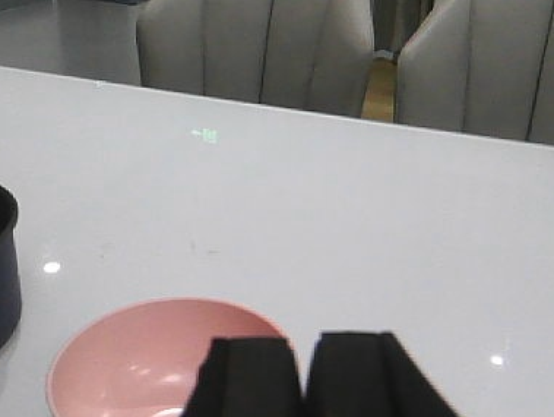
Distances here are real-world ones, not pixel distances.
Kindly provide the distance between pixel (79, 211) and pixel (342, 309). About 28.0 centimetres.
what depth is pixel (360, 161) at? About 81.9 centimetres.
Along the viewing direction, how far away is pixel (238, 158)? About 81.5 centimetres.
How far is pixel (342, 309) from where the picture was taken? About 55.4 centimetres.
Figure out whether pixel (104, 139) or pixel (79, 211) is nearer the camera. Pixel (79, 211).
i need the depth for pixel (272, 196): About 72.9 centimetres.
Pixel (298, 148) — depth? About 84.9 centimetres.
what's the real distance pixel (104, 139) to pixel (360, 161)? About 30.1 centimetres.
